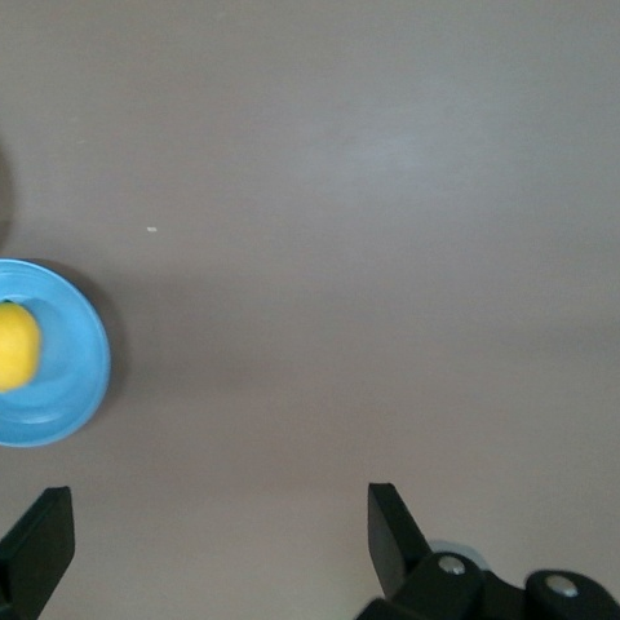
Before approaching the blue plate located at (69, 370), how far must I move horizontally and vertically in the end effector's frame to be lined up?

7.0 inches to the left, 1.7 inches down

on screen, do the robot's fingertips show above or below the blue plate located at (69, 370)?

Below

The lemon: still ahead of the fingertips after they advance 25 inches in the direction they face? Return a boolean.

False

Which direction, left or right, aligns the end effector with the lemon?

Left

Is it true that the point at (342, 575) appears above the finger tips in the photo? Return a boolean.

False

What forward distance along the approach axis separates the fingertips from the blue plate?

14.0 inches

